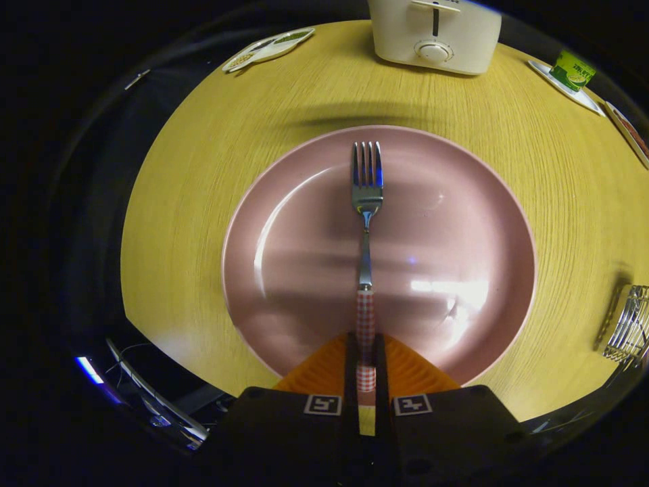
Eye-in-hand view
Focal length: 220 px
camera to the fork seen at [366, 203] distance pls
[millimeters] 143 millimeters
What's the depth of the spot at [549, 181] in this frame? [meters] 0.108 meters
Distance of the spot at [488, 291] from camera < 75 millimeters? Nope
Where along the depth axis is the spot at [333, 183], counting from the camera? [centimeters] 15.4 centimeters
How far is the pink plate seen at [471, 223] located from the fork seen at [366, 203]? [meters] 0.074 meters
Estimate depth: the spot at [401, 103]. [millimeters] 155 millimeters
